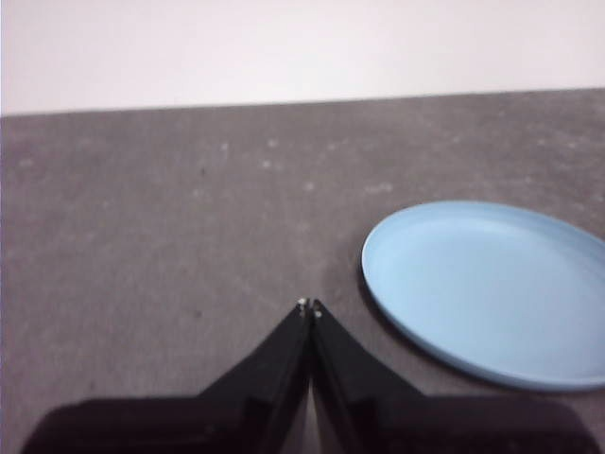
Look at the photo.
Which is farther out, the surface at (253, 255) or the surface at (162, 375)? Use a full sentence.

Checking the surface at (253, 255) against the surface at (162, 375), the farther from the camera turns out to be the surface at (253, 255).

Which is farther out, the surface at (340, 120) or the surface at (339, 183)? Use a full sentence.

Checking the surface at (340, 120) against the surface at (339, 183), the farther from the camera turns out to be the surface at (340, 120).

Which is farther out, the surface at (167, 361) or the surface at (357, 53)? Use a full sentence.

Checking the surface at (167, 361) against the surface at (357, 53), the farther from the camera turns out to be the surface at (357, 53).

how far the surface at (340, 120) from the surface at (253, 255)
Report lengths in centimetres. Use a full sentence.

The surface at (340, 120) and the surface at (253, 255) sit about 37.3 centimeters from each other.

What is the true 3D distance from the surface at (167, 361) to the surface at (357, 53)? Report lengths in centimetres. Use a full sentence.

Between the surface at (167, 361) and the surface at (357, 53), the distance is 62.5 centimeters.

How far back from the lens is the surface at (515, 369)? Report lengths in centimetres. Use a full sentence.

From the look of it, the surface at (515, 369) is 25.5 centimeters from the camera.

